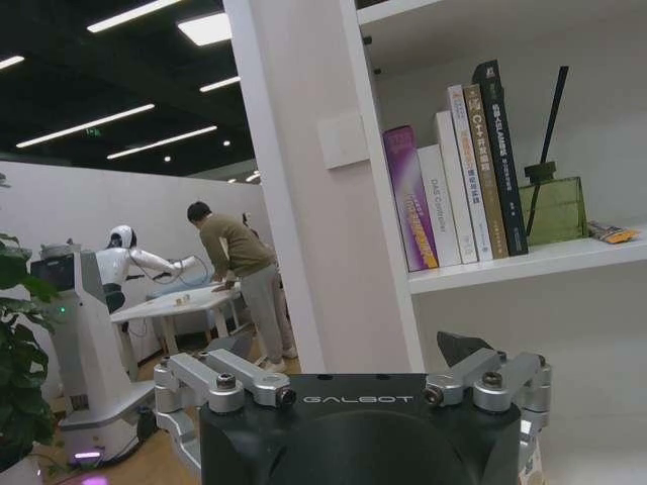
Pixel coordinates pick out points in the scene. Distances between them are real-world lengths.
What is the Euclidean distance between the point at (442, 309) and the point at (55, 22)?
4.98 meters
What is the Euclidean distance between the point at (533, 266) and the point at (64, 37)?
5.20 meters
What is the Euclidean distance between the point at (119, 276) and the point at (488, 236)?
2.76 meters
